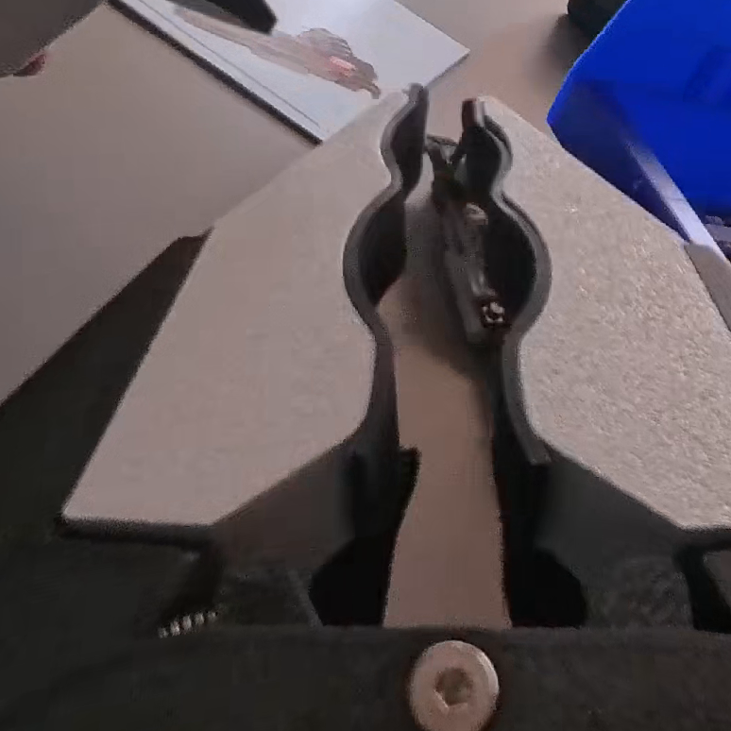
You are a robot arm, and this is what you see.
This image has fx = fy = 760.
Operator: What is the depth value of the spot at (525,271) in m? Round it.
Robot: 0.10 meters
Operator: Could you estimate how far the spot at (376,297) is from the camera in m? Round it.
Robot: 0.11 meters
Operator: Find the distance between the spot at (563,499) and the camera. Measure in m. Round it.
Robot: 0.07 meters
